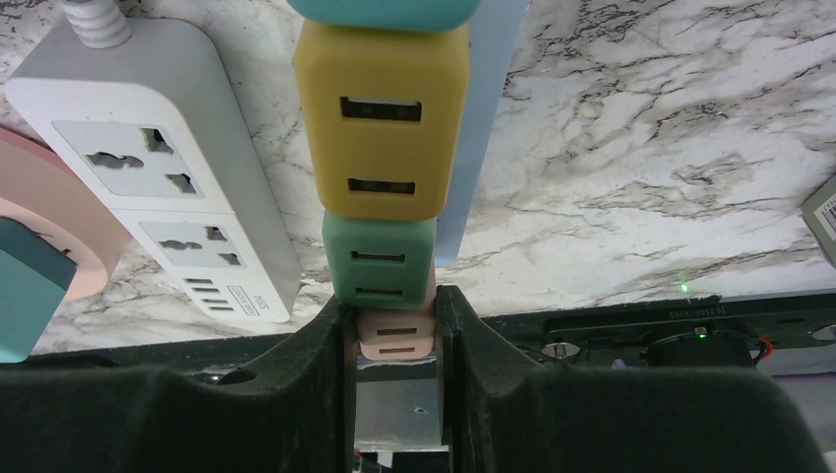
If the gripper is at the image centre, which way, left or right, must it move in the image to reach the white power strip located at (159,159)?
Left
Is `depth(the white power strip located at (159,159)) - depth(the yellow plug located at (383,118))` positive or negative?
Positive
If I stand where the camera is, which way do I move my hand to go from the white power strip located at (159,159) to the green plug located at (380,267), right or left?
Right
